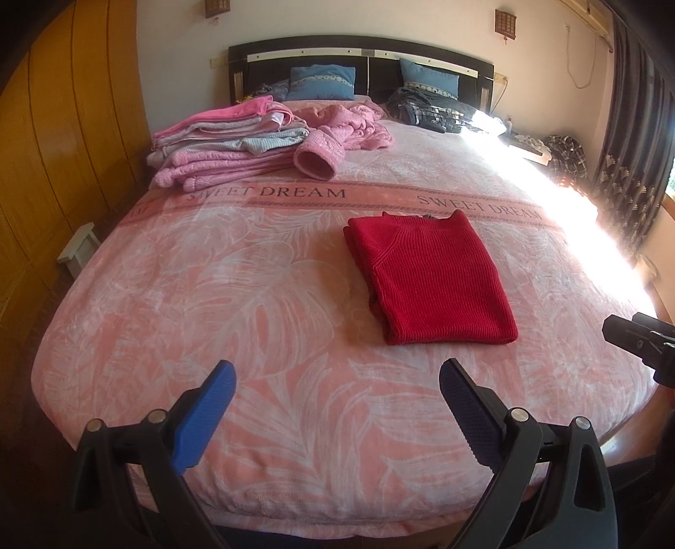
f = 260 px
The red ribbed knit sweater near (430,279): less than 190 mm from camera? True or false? False
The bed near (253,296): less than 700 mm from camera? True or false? True
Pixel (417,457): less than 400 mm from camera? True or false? True
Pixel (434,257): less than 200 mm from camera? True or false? False
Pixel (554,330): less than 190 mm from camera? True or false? False
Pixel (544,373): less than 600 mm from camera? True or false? True
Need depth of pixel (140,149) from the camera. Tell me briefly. Pixel (140,149) appears at a camera distance of 1437 mm.
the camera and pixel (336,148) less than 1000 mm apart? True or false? True
